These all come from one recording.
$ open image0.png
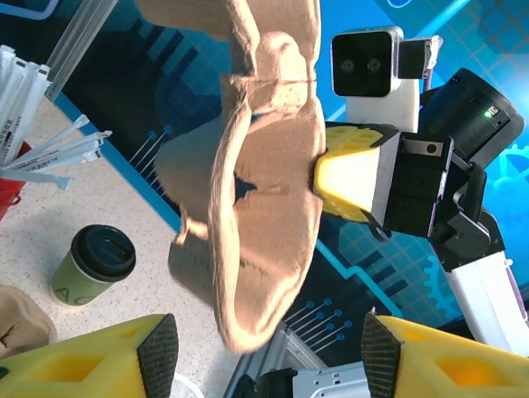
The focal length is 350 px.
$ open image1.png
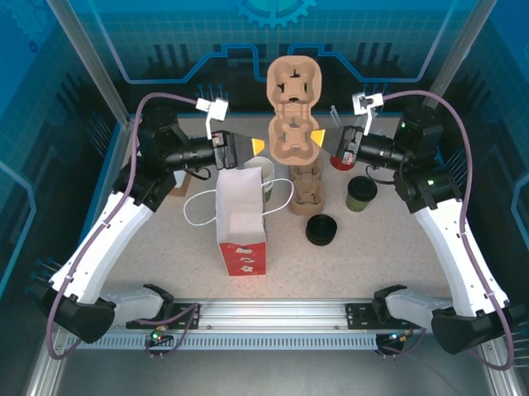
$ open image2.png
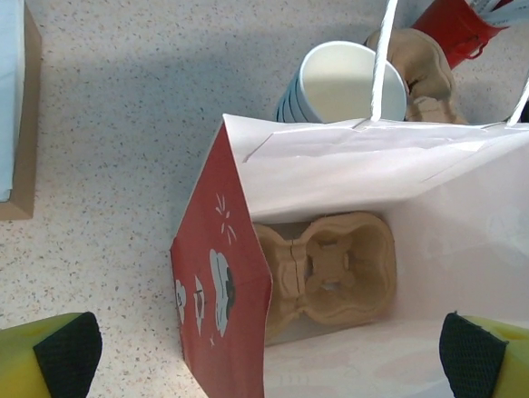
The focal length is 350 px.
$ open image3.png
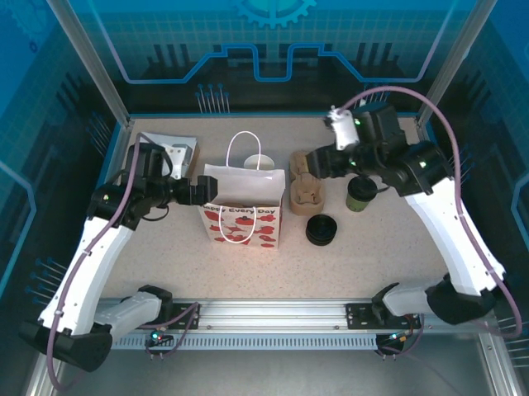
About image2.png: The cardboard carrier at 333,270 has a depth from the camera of 38.5 centimetres.
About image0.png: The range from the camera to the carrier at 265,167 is 18.4 centimetres.
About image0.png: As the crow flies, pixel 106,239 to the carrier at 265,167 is 37.9 centimetres.
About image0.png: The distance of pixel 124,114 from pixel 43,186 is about 27.0 centimetres.
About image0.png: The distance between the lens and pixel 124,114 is 80.9 centimetres.
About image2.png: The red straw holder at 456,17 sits 44.9 centimetres from the camera.
